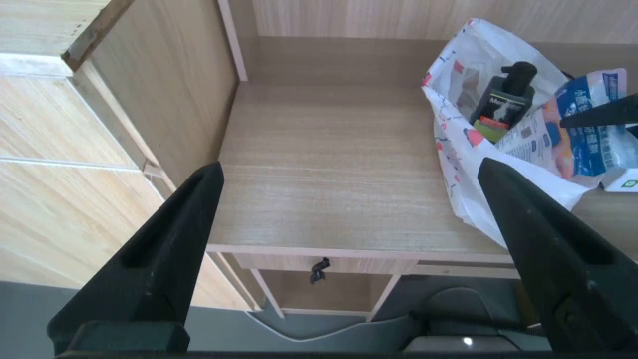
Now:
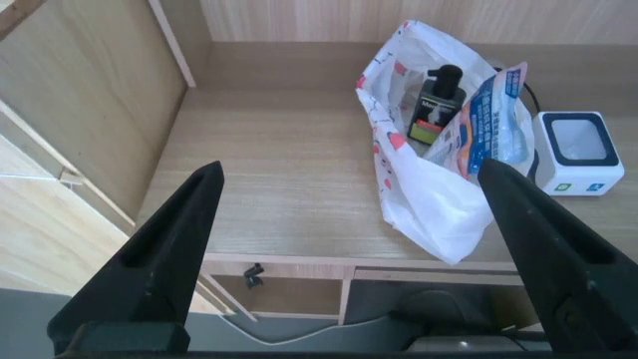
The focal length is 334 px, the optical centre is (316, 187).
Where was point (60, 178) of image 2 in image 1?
[143, 169]
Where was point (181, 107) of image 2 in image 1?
[235, 101]
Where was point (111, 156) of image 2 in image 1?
[182, 148]
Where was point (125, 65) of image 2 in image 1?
[195, 57]
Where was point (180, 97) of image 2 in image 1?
[233, 90]
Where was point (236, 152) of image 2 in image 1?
[297, 146]
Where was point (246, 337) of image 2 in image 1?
[274, 334]
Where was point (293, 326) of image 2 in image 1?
[321, 323]
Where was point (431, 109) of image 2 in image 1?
[499, 105]
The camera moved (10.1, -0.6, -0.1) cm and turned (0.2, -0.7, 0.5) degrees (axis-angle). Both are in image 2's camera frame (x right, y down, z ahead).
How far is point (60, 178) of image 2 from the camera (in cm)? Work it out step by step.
In image 1: (143, 169)
Lens distortion: small
Without the rotation = (143, 169) rotated by (-0.2, 0.7, -0.5) degrees = (148, 172)
Shift in x = 148 − 60 = 88 px
Pixels from centre = 148 − 316 = -168 px
Depth = (focal length × move right − pixels from centre × move ahead) ÷ shift = (334 × 10.1 − (-168) × (-0.1)) ÷ 88 = (3373.4 − 16.8) ÷ 88 = 3356.6 ÷ 88 = 38.1 cm
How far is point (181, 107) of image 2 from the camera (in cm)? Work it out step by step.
In image 1: (235, 101)
Lens distortion: small
Without the rotation = (235, 101) rotated by (-0.2, 0.7, -0.5) degrees = (239, 103)
Shift in x = 239 − 181 = 58 px
Pixels from centre = 239 − 316 = -77 px
Depth = (focal length × move right − pixels from centre × move ahead) ÷ shift = (334 × 10.1 − (-77) × (-0.1)) ÷ 58 = (3373.4 − 7.7) ÷ 58 = 3365.7 ÷ 58 = 58.0 cm
